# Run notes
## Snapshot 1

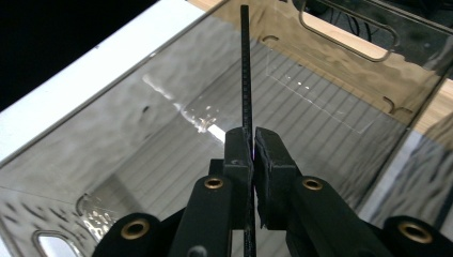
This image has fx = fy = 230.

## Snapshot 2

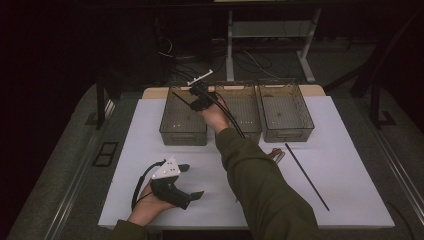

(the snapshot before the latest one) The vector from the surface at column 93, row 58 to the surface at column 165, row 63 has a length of 5.8 inches.
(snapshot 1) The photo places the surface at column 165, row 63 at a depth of 6.9 inches.
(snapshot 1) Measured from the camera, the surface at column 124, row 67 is 10.2 inches away.
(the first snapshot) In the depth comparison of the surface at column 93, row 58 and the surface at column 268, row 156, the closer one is the surface at column 268, row 156.
